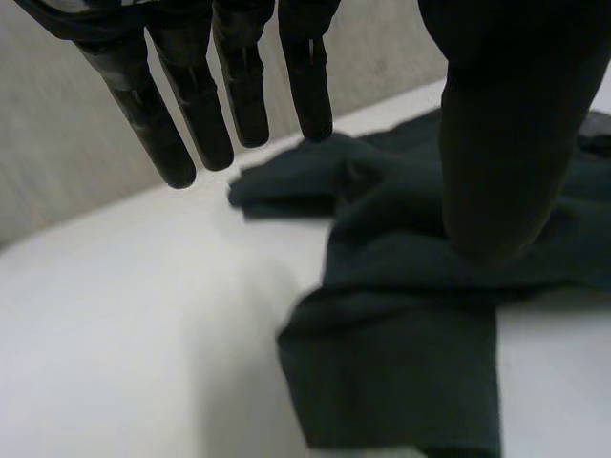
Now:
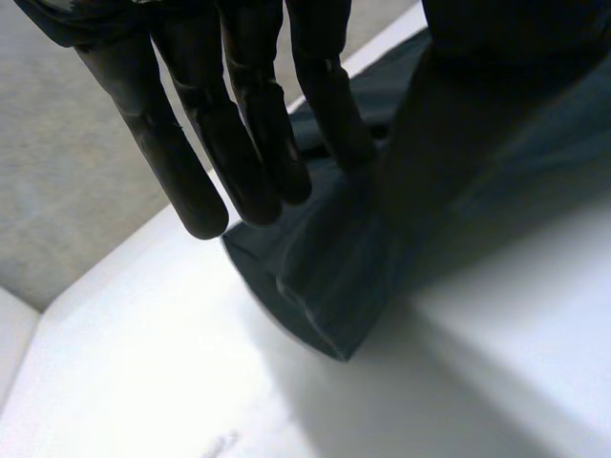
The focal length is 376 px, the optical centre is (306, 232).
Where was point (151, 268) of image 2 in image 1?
[120, 253]
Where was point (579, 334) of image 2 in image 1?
out of view
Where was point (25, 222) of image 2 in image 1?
[8, 158]
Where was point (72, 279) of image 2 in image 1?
[38, 228]
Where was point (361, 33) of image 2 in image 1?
[406, 81]
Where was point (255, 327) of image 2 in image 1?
[202, 378]
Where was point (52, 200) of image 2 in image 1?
[44, 145]
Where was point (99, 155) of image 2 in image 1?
[108, 115]
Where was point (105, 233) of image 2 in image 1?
[88, 193]
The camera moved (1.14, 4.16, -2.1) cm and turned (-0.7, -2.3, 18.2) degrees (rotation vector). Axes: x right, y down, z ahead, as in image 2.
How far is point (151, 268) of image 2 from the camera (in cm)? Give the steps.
In image 1: (120, 253)
Lens distortion: small
Corrected for the turn = (120, 253) rotated by (0.7, 2.3, -18.2) degrees = (153, 302)
Disparity in y = 302 - 268 = 34 px
Pixels from centre = 302 - 232 = 70 px
Depth = (focal length * move down - pixels from centre * move ahead) / disparity = (376 * 4.16 - 70 * (-2.1)) / 34 = (1564.16 - (-147)) / 34 = 1711.16 / 34 = 50.3 cm
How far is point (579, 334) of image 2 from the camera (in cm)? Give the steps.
In image 1: out of view, so can't triangulate
Depth by eye: about 15.6 cm
